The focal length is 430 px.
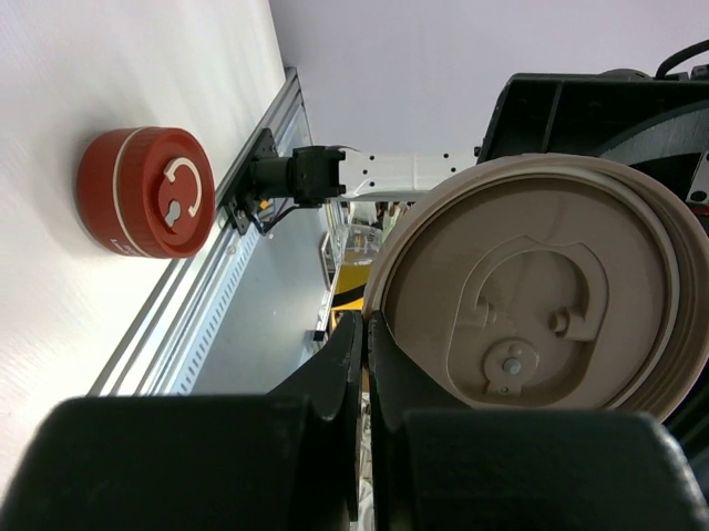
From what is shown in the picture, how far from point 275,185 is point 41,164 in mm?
352

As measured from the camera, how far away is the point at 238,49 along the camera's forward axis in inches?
24.34

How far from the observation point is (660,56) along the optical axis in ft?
2.471

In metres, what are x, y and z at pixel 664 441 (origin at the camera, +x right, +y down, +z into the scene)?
(0.023, 0.013, 0.032)

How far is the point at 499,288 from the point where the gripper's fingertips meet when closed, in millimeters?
49

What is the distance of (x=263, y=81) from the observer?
711 millimetres

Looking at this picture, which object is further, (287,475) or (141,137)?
(141,137)

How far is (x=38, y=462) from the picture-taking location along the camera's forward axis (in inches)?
1.26

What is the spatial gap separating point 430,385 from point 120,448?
0.204 ft

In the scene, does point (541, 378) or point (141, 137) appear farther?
point (141, 137)

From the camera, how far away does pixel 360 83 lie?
0.865 m

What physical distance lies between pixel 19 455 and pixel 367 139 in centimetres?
81.7

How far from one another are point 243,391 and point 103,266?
1.133 feet

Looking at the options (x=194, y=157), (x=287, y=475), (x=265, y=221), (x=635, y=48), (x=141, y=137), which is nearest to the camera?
(x=287, y=475)

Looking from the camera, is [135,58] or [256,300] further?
[256,300]

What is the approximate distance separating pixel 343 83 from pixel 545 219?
0.818m

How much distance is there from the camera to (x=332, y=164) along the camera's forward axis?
610 mm

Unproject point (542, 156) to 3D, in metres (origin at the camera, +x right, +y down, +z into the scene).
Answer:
(0.056, -0.034, 0.132)

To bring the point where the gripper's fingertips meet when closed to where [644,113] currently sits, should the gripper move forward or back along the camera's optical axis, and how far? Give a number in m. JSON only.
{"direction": "forward", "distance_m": 0.024}

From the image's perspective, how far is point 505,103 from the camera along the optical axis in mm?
191

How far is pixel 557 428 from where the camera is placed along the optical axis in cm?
3.2

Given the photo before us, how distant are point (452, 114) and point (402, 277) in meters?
0.820

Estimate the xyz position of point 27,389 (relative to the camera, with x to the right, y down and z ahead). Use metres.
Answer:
(-0.242, 0.090, 0.311)

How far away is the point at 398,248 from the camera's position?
14.0 cm

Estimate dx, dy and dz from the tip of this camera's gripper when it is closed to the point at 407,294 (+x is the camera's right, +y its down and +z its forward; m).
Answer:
(0.015, -0.009, 0.001)

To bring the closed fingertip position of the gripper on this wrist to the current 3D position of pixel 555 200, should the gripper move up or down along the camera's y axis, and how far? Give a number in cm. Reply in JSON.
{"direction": "up", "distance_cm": 4.0}

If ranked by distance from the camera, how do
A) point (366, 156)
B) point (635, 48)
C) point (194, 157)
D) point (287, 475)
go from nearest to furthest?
point (287, 475), point (194, 157), point (366, 156), point (635, 48)
